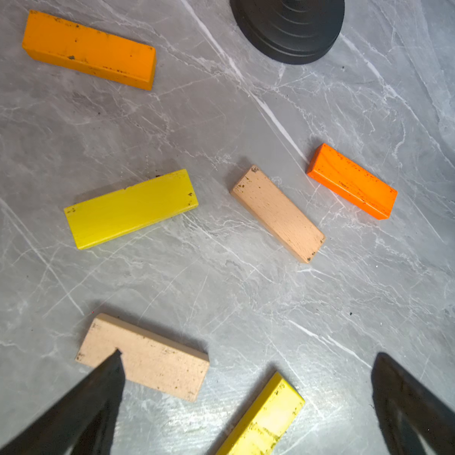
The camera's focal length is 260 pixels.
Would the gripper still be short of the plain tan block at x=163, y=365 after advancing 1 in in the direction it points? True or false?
True
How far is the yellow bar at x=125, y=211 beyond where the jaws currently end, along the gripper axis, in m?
That'd be 0.109 m.
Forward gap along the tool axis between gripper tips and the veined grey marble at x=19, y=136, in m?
Roughly 0.132 m ahead of the tips.
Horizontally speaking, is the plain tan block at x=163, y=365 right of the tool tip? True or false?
False
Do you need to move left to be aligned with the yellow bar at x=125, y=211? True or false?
True
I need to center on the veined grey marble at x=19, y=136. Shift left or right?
The veined grey marble at x=19, y=136? left.
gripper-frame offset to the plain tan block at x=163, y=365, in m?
The gripper should go 0.063 m left, 0.082 m down and 0.059 m forward.
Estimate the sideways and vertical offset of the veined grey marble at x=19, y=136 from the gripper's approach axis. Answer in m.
Go 0.170 m left and 0.057 m up.
